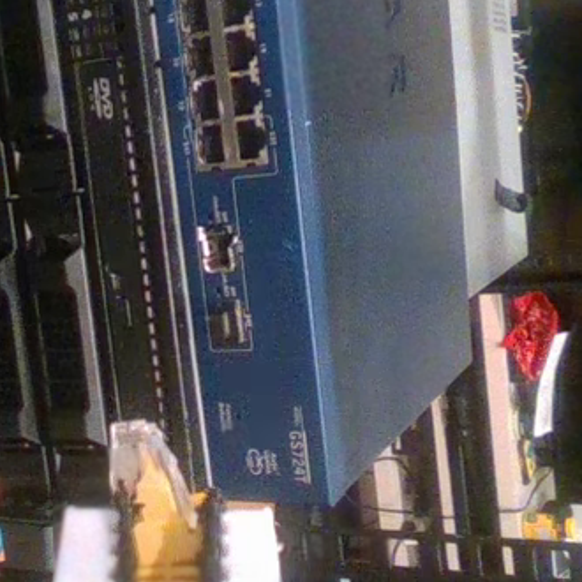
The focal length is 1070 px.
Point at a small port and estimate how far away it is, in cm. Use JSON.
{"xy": [219, 240], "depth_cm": 35.9}
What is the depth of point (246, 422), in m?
0.367
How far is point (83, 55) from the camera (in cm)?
35.8
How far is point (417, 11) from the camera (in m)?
0.467
